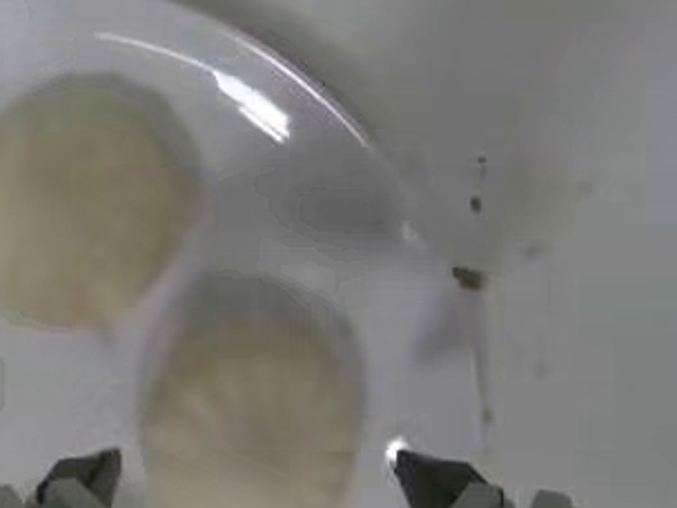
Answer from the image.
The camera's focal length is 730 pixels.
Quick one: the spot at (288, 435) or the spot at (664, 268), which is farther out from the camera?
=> the spot at (664, 268)
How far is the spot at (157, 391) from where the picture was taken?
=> 25.3 cm
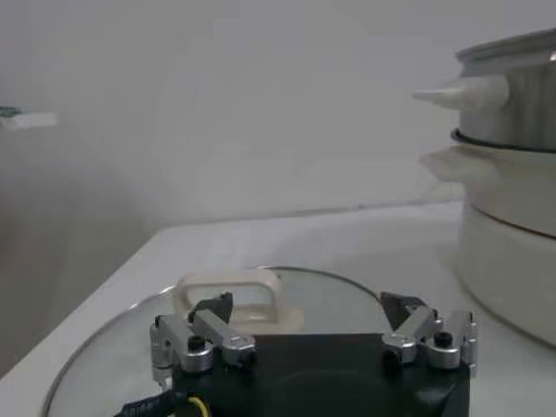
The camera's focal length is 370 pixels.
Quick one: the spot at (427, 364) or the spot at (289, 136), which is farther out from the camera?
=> the spot at (289, 136)
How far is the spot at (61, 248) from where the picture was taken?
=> 70.2 cm
